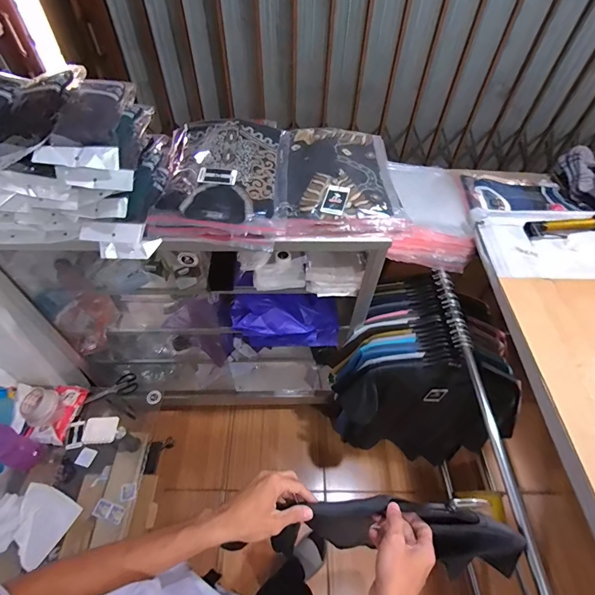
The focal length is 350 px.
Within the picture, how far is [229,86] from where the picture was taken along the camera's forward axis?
1.824 m

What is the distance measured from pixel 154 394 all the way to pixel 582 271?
1.327 metres

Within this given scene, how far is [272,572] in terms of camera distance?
1.219m

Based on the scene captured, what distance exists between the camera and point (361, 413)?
1.202 meters

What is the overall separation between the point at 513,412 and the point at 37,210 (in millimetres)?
1286

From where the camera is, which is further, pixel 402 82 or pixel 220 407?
pixel 402 82

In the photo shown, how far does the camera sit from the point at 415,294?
1.093m

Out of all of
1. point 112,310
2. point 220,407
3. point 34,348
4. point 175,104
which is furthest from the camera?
point 175,104

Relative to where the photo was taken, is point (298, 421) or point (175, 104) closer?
point (298, 421)

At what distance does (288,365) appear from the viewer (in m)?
1.573

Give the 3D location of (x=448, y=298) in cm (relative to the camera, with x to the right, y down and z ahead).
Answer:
(41.5, 0.4, 97.4)

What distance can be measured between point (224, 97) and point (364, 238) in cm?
151.1

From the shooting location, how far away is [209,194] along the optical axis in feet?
2.551

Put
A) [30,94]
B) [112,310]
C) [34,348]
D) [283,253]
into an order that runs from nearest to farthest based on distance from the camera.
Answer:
[30,94], [283,253], [34,348], [112,310]

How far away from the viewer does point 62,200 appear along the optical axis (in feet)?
2.249

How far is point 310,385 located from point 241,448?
41.7cm

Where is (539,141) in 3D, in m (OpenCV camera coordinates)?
(1.312, -0.849, 1.924)

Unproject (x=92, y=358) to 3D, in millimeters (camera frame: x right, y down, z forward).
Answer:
(-777, 230, 1343)

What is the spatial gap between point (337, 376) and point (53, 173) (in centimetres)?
95.8

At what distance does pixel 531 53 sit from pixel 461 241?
4.309ft

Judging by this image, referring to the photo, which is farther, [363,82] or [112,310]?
[363,82]

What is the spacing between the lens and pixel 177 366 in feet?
4.993

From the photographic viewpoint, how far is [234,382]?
153.6cm
